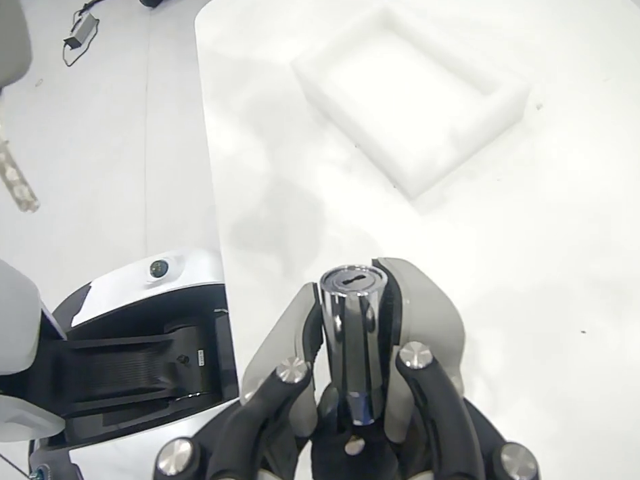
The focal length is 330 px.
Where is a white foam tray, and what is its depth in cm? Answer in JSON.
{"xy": [410, 98], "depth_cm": 38.5}
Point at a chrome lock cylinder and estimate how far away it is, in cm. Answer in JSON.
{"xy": [348, 334], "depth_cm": 10.3}
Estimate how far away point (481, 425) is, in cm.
7.8
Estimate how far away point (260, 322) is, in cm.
35.9
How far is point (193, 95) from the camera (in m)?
1.54
